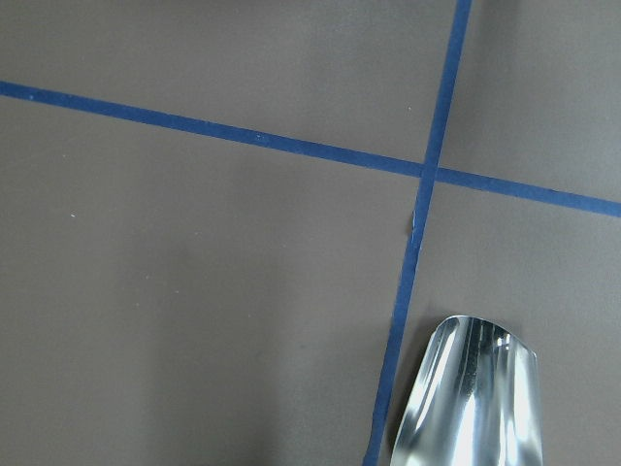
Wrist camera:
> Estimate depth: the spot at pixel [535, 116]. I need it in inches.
12.5
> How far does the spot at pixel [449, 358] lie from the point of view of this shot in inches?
12.2
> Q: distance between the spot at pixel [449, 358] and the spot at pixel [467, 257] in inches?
2.8
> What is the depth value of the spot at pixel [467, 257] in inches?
12.5
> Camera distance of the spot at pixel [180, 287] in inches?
12.6
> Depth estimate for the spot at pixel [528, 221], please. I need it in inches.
12.5
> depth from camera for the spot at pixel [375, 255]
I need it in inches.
12.5
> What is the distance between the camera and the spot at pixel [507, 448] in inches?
11.9
